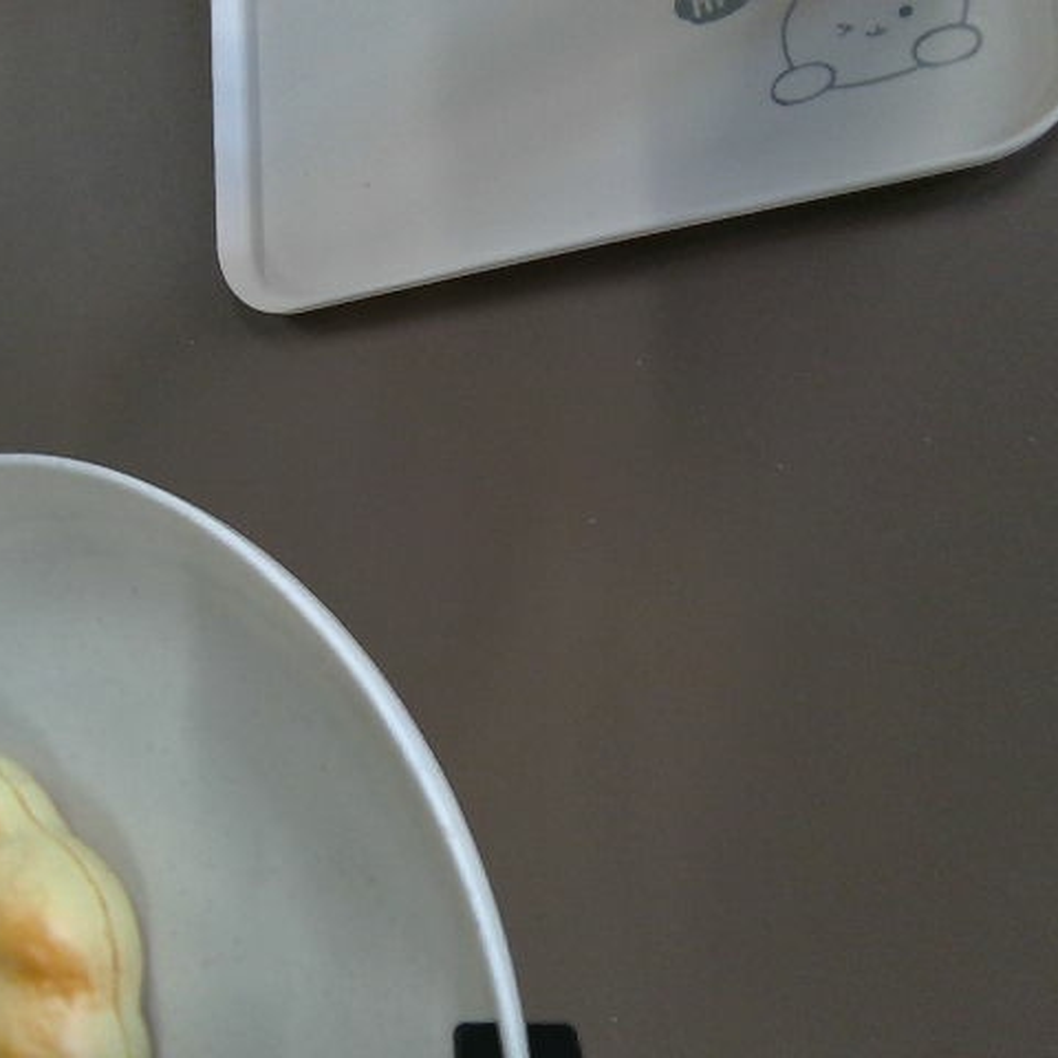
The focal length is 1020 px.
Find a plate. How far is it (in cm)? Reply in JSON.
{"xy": [406, 142], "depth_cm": 39.2}
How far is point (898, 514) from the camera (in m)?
0.304
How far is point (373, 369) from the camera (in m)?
0.394
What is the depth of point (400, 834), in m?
0.150
